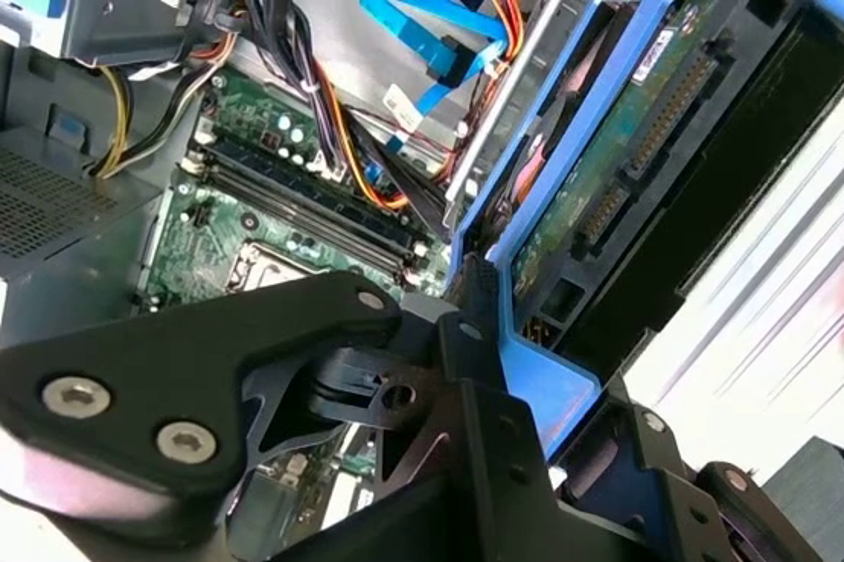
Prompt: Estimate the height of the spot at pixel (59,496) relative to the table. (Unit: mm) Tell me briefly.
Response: Its height is 354 mm.

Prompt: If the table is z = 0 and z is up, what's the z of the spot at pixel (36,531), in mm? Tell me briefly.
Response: It's 355 mm up.

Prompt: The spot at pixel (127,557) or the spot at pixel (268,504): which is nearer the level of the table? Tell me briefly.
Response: It's the spot at pixel (268,504).

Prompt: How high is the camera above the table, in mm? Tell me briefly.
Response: It's 402 mm up.

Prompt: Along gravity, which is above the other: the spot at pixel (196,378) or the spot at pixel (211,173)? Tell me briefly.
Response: It's the spot at pixel (196,378).

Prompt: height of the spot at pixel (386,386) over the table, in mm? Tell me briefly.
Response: Its height is 310 mm.

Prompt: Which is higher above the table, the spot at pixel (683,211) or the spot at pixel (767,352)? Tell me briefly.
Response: It's the spot at pixel (683,211).

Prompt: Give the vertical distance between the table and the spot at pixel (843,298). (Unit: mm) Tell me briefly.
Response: It's 0 mm up.

